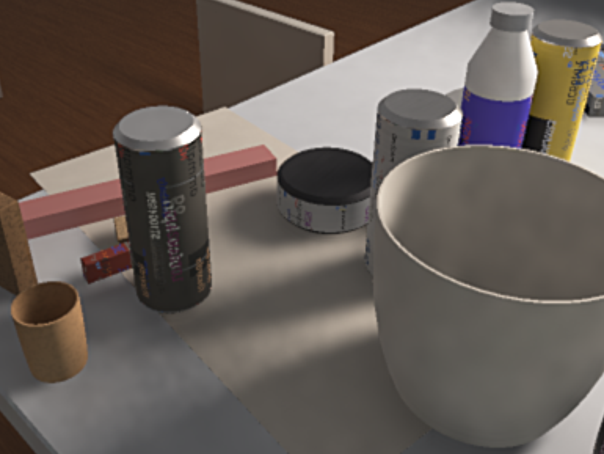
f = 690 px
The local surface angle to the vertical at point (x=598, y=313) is 0°.
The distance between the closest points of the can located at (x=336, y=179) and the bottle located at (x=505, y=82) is 7.0cm.
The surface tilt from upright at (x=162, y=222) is 0°.
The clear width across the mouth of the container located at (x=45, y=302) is 3.6cm.
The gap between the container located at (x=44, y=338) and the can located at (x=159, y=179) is 4.6cm.
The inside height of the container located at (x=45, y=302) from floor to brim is 4.5cm.
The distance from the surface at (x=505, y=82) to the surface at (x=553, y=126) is 7.7cm.
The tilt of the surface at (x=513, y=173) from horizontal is 89°.
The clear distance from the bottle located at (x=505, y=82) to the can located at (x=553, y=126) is 0.6cm.
